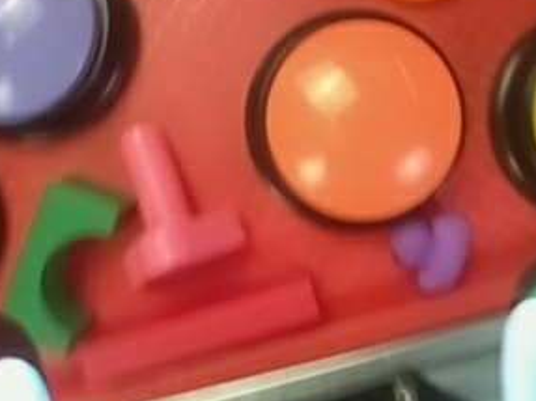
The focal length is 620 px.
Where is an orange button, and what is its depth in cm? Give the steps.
Location: (355, 101)
Edge pixels: (249, 119), (462, 119)
Span in the image = 462 − 249 = 213 px
Actual span ≈ 7.9 cm
Distance = focal length × actual span ÷ span in the image = 620 × 7.9 ÷ 213 = 23.0 cm
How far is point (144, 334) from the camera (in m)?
0.239
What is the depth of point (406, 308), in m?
0.246
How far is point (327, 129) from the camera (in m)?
0.224
